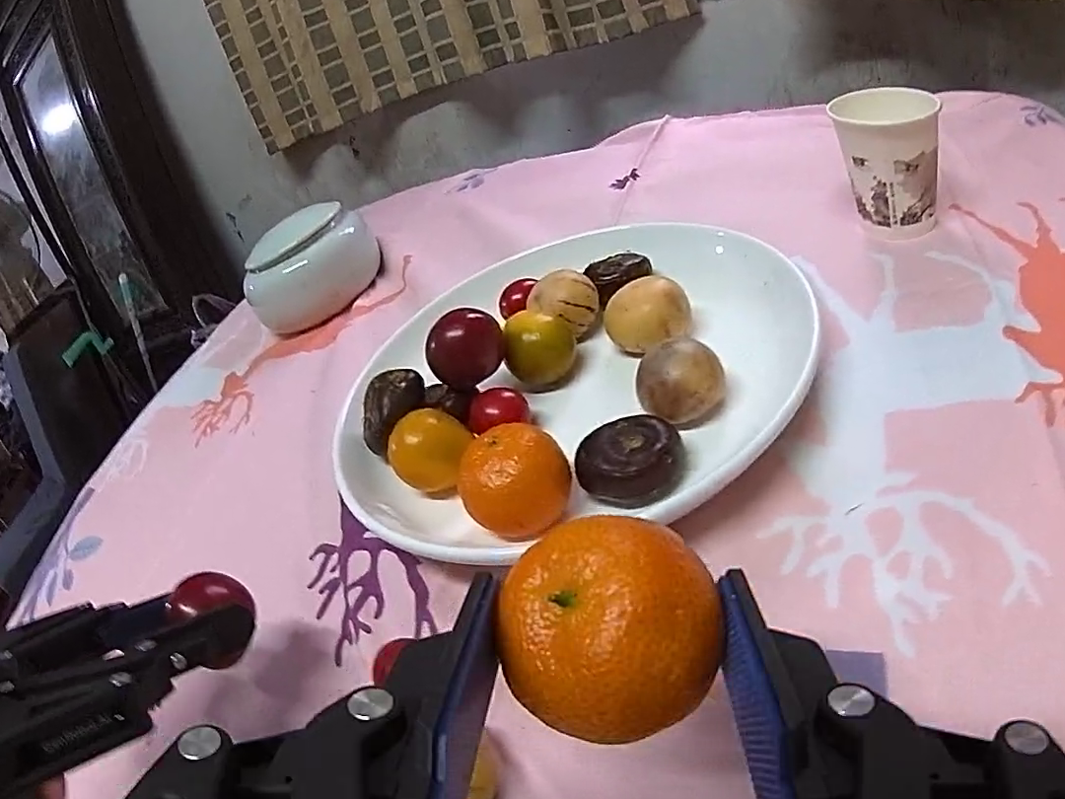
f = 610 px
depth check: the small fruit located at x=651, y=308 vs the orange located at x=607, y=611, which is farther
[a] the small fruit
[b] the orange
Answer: a
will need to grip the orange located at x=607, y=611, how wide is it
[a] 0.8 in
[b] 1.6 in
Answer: b
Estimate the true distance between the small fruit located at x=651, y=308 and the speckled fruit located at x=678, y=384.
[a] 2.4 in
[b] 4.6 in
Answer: a
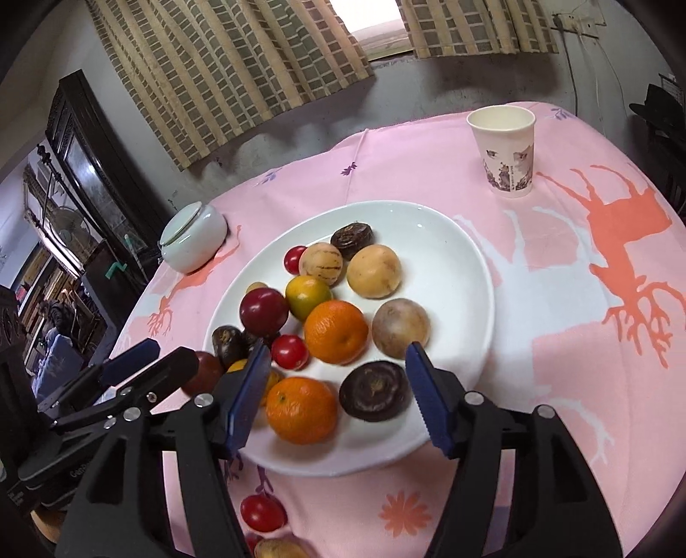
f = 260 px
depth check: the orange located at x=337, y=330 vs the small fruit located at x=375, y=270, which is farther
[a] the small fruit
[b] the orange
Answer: a
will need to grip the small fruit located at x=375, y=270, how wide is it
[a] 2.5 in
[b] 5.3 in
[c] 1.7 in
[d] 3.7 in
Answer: c
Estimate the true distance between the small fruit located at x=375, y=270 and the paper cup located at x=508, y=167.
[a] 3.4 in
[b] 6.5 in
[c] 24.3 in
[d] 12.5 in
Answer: b
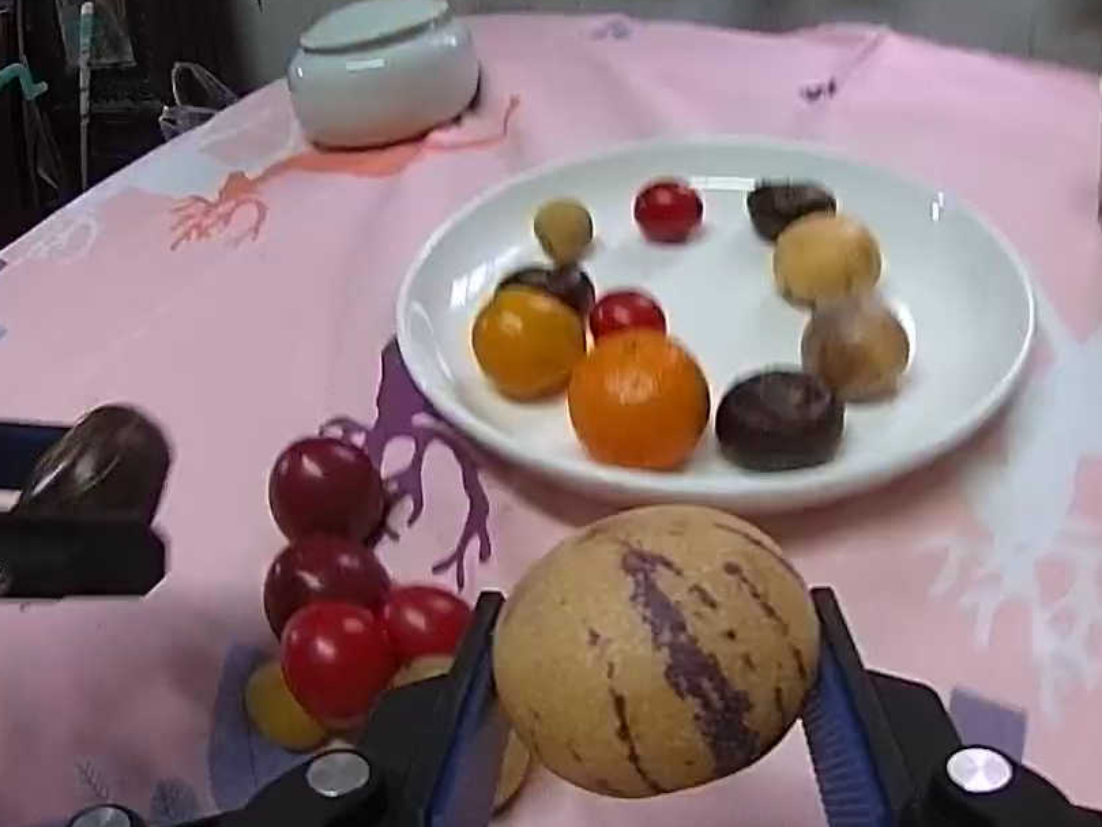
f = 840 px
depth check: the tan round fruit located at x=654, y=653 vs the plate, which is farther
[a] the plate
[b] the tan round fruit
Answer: a
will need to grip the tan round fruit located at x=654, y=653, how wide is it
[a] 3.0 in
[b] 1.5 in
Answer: b
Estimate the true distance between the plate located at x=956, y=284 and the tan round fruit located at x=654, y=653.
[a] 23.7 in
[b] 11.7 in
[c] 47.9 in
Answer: b
